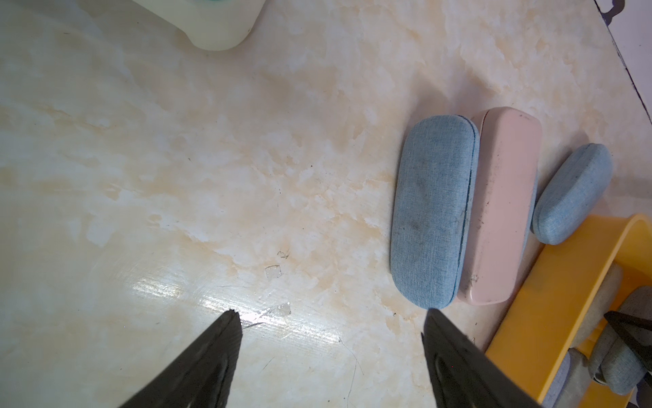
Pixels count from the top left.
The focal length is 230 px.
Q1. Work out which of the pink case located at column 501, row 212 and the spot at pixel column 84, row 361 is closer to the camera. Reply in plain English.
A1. Looking at the pink case located at column 501, row 212 and the spot at pixel column 84, row 361, the camera sits closer to the spot at pixel column 84, row 361.

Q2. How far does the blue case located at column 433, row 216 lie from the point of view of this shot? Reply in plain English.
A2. Measured from the camera, the blue case located at column 433, row 216 is 0.185 meters away.

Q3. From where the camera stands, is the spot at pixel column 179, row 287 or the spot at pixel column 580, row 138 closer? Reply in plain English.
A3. Between the spot at pixel column 179, row 287 and the spot at pixel column 580, row 138, the lens is nearest to the spot at pixel column 179, row 287.

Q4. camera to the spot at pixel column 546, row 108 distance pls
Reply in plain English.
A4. The depth of the spot at pixel column 546, row 108 is 0.298 meters.

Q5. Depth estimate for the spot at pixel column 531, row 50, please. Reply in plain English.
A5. The camera sees the spot at pixel column 531, row 50 at a depth of 0.274 meters.

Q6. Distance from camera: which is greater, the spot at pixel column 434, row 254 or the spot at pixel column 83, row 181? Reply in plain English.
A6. Checking the spot at pixel column 434, row 254 against the spot at pixel column 83, row 181, the farther from the camera turns out to be the spot at pixel column 434, row 254.

